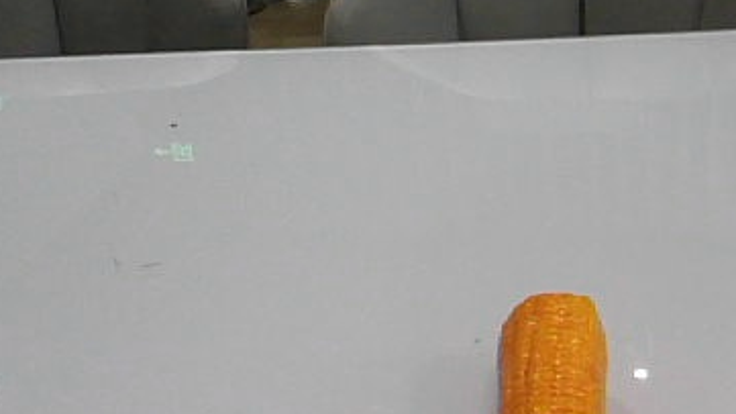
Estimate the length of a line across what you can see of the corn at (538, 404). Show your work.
Real span ≈ 3.8 cm
Opposite edges: (501, 403), (607, 406)
Apparent span = √((607 - 501)² + (406 - 403)²) = 106 px
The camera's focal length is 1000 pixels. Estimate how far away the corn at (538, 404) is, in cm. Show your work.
Distance = focal length × real span / apparent span = 1000 × 3.8 / 106 = 35.8 cm
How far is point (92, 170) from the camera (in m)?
0.668
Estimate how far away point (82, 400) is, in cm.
43.7
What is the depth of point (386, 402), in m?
0.425
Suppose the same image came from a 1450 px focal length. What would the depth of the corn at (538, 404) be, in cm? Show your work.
Distance = focal length × real span / apparent span = 1450 × 3.8 / 106 = 52.0 cm
